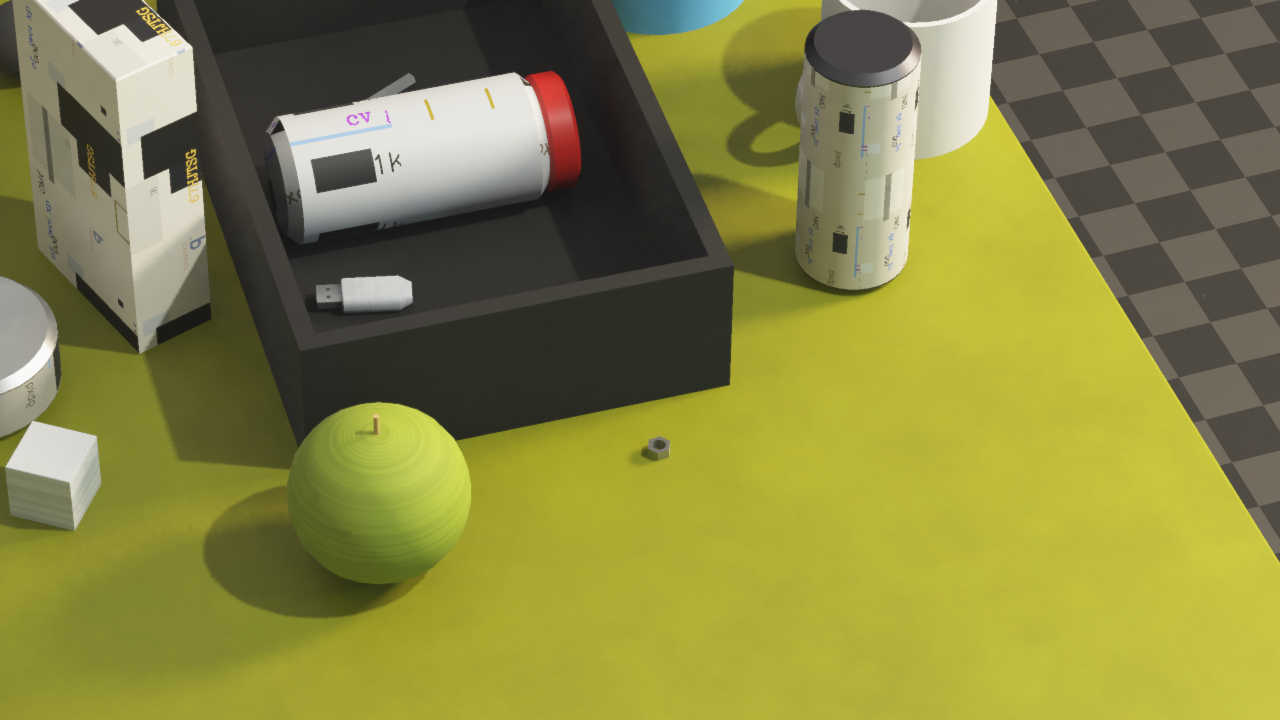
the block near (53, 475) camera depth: 6.8 feet
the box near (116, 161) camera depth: 6.9 feet
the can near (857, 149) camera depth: 7.0 feet
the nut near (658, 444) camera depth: 7.0 feet
